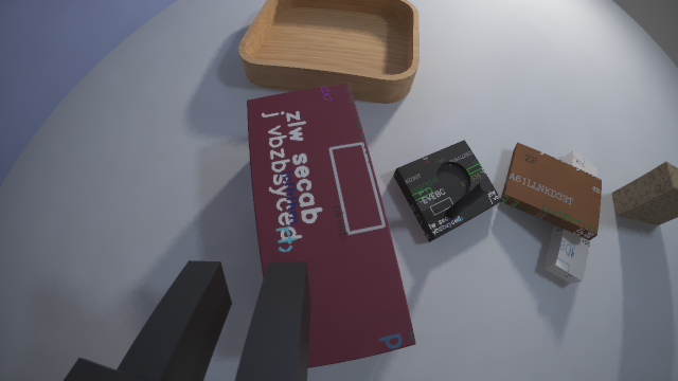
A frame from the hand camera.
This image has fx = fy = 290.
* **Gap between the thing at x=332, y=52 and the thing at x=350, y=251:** 3.4 cm
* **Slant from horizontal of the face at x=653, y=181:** 90 degrees
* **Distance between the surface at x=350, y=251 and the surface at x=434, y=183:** 9.5 cm
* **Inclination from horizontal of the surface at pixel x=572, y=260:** 0 degrees
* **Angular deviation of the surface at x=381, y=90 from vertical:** 0 degrees
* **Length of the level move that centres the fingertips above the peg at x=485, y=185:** 12.3 cm
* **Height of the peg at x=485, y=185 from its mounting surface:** 5.3 cm
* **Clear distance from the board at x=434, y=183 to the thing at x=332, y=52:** 6.0 cm
